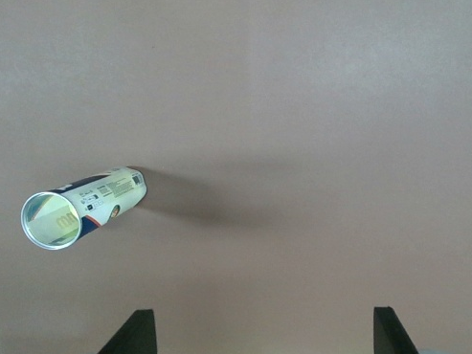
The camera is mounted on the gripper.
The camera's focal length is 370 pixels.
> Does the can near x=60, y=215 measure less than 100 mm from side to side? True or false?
True
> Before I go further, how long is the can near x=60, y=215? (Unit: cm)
Approximately 20.2 cm
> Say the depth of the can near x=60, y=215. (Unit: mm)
Approximately 512 mm
